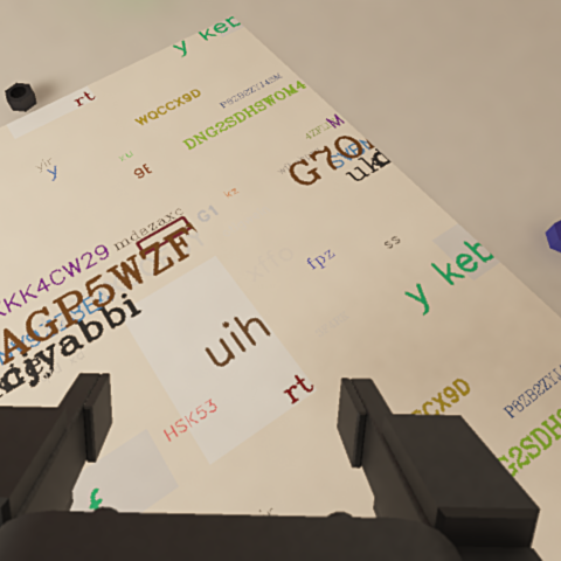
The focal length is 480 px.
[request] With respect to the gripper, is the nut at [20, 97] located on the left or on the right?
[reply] left
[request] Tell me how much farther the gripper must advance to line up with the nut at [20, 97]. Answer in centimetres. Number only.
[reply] 13.8
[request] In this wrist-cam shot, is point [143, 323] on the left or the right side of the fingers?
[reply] left
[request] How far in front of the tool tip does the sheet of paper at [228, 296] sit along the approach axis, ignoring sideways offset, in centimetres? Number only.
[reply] 6.5
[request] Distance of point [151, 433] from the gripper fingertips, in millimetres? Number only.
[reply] 51
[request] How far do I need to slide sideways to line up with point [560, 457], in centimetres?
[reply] right 10.9
